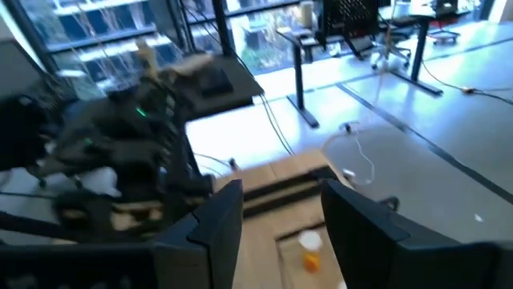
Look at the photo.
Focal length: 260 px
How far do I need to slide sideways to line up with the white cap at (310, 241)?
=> 52 mm right.
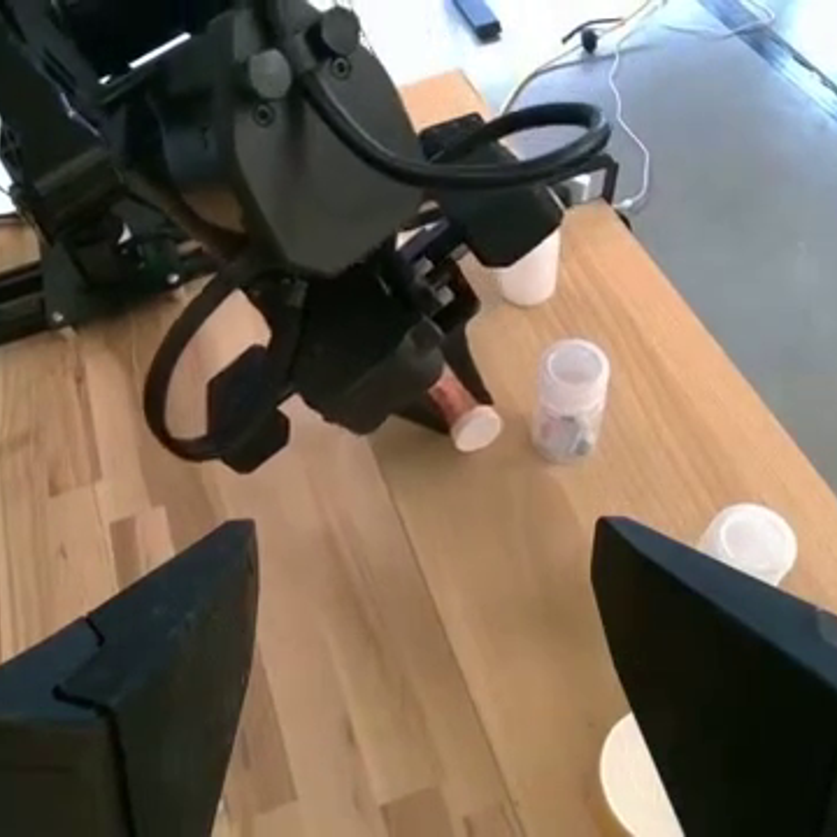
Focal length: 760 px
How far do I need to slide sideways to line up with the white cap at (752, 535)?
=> 138 mm right.
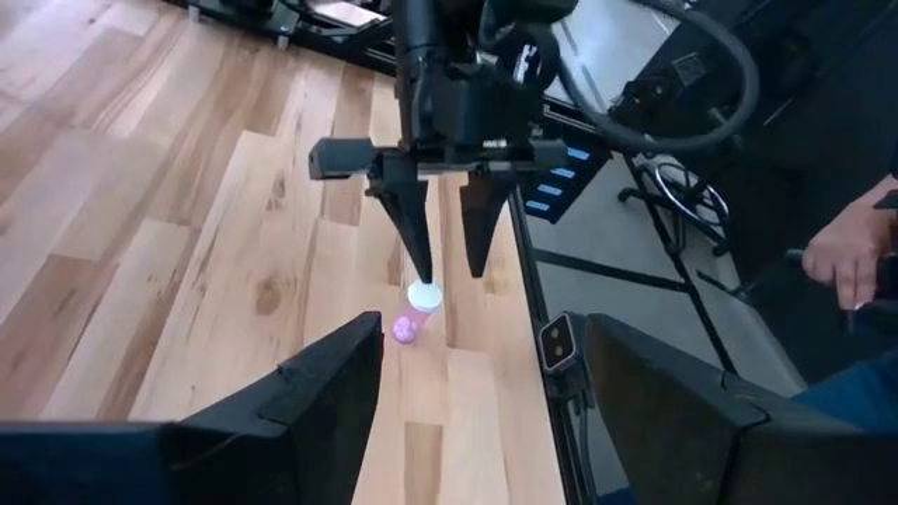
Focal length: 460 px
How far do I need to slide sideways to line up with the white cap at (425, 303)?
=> 31 mm left.
